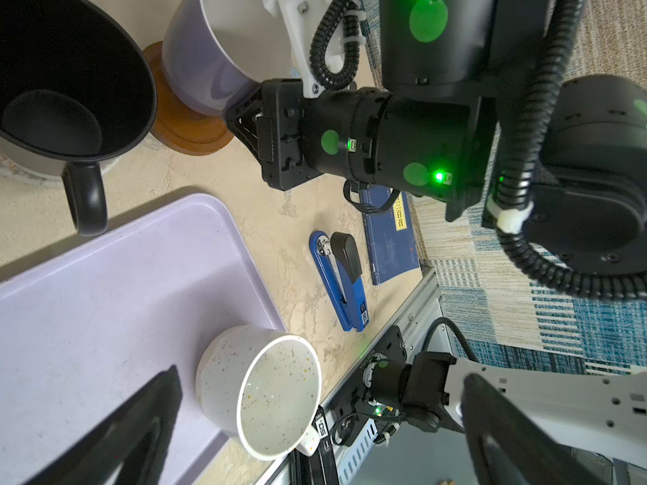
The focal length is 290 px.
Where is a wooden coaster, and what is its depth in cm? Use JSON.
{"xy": [195, 134], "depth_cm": 29.8}
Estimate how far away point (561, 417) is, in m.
0.274
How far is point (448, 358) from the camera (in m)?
0.399
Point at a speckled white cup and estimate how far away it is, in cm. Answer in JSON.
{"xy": [236, 385], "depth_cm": 22.3}
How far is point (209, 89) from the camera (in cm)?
23.9
